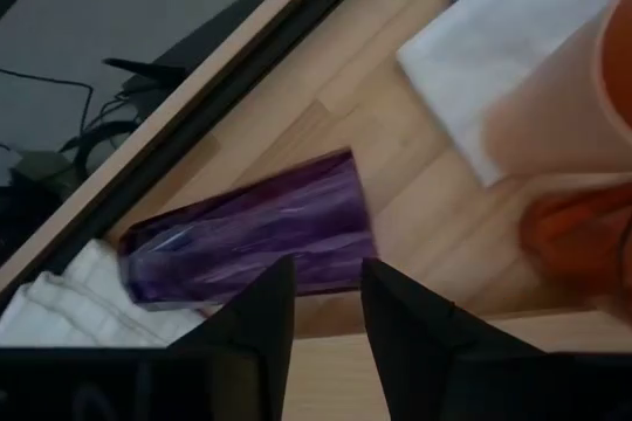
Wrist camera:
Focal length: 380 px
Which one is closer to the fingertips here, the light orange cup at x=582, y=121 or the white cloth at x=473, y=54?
the light orange cup
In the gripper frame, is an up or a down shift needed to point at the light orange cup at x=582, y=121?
up
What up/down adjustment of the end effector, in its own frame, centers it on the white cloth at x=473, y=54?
up by 0.070 m
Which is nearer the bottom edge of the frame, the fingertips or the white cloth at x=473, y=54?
the fingertips
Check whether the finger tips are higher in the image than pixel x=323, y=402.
yes
